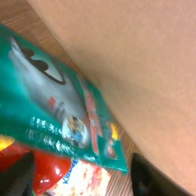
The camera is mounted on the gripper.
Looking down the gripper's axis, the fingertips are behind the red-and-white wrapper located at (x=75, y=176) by 81 mm.
